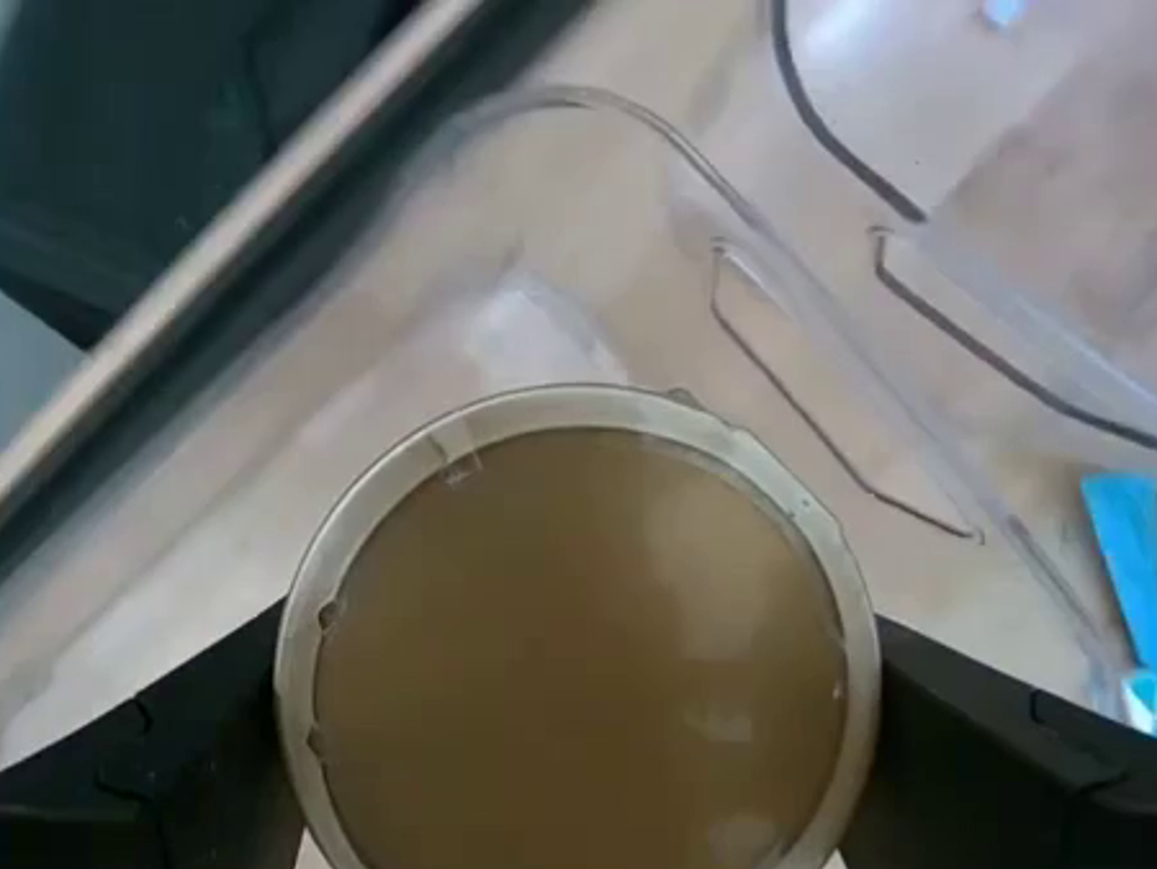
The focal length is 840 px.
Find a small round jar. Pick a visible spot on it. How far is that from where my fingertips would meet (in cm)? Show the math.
Where the fingertips would meet: at (546, 617), depth ~ 11.0 cm
Small round jar: at (579, 654), depth ~ 7.7 cm
Ahead = object depth - fingertip depth = 7.7 - 11.0 = -3.3 cm
Right of the fingertips ~ 0.0 cm
Down from the fingertips ~ -0.2 cm
Distance = sqrt(ahead**2 + right**2 + down**2) = sqrt((-3.3)**2 + 0.0**2 + (-0.2)**2) = 3.3 cm
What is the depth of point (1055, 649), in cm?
25.9
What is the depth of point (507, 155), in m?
0.235
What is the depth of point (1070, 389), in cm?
25.1
